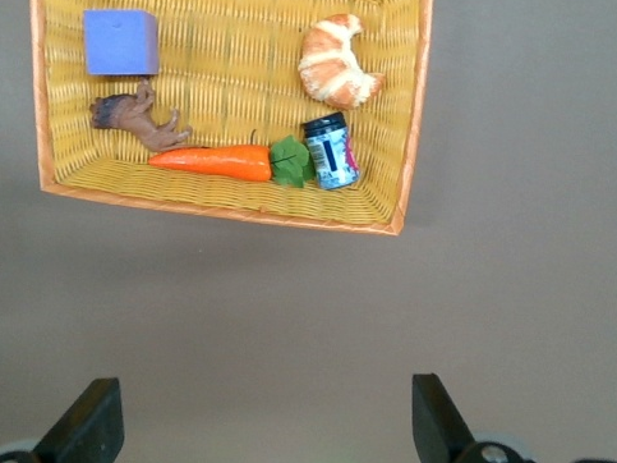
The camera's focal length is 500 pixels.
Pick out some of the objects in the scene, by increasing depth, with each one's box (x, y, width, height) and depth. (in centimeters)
- blue block: [83, 9, 77, 66]; 49.3 cm
- croissant: [299, 14, 86, 96]; 51.4 cm
- brown toy animal: [89, 79, 104, 73]; 53.9 cm
- orange toy carrot: [148, 145, 124, 37]; 54.7 cm

